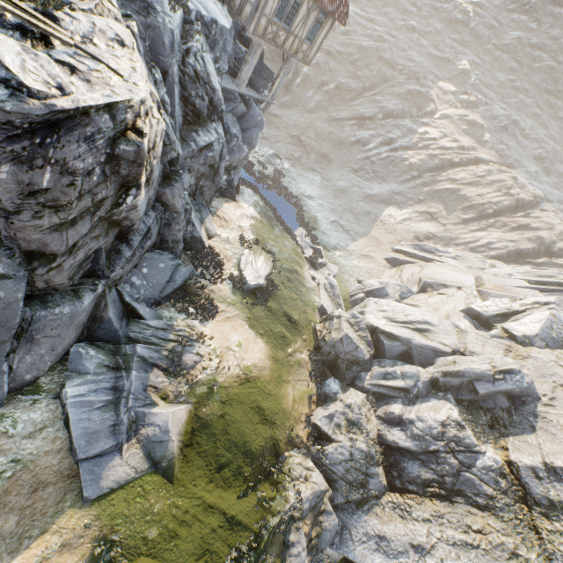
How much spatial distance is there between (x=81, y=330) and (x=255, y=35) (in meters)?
17.4

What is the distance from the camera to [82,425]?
24.5 feet

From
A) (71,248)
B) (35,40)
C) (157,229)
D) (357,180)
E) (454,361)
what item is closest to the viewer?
(35,40)

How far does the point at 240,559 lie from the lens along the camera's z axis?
8.44m

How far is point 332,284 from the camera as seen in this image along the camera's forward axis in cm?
2144

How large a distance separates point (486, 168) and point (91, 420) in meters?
52.5

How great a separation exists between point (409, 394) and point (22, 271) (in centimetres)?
1593

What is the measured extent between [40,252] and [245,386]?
830 centimetres

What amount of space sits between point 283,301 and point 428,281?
14389 mm

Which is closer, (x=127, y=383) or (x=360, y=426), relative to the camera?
(x=127, y=383)

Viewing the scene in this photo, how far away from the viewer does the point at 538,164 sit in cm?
5294

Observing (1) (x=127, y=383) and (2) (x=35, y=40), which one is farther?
(1) (x=127, y=383)

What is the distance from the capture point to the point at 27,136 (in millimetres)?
3912

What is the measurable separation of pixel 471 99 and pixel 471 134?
433 inches

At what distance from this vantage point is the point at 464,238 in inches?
1309

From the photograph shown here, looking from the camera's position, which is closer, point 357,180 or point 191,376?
point 191,376

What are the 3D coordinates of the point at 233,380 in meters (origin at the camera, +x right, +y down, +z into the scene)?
(-1.88, 3.88, 11.03)

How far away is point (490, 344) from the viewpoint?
653 inches

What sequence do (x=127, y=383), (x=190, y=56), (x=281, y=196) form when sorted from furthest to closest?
(x=281, y=196)
(x=190, y=56)
(x=127, y=383)

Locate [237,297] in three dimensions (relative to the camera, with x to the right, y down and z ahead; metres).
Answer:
(-2.29, 0.84, 14.52)

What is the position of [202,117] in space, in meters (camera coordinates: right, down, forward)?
(-3.61, -7.52, 12.91)

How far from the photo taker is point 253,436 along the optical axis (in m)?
10.4

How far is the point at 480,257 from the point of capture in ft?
103
